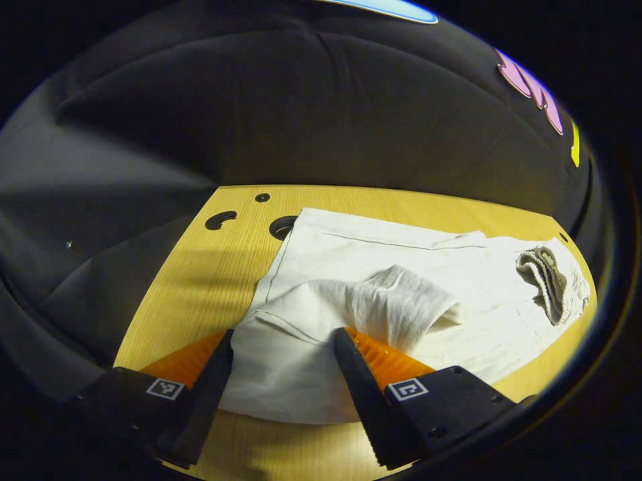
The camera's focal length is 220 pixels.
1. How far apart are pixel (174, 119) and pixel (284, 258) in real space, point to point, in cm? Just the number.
25.4
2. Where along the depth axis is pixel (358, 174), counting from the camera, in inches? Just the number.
12.9
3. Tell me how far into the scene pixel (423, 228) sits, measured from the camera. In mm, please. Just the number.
266
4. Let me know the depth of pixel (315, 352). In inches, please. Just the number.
4.9
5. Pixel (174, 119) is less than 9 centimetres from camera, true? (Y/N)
N.
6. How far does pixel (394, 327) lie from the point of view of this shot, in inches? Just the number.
4.9
